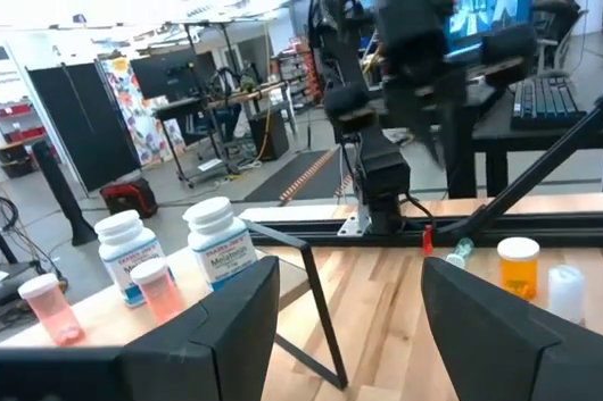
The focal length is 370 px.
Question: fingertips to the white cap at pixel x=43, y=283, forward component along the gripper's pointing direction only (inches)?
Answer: 6.6 inches

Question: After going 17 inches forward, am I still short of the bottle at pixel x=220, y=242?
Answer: no

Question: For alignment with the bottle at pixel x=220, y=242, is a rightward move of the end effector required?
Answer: no

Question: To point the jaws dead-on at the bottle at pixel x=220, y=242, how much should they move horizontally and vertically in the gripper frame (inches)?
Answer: left by 3.8 inches and down by 3.2 inches

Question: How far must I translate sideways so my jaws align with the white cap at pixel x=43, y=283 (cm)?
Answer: left by 24.2 centimetres

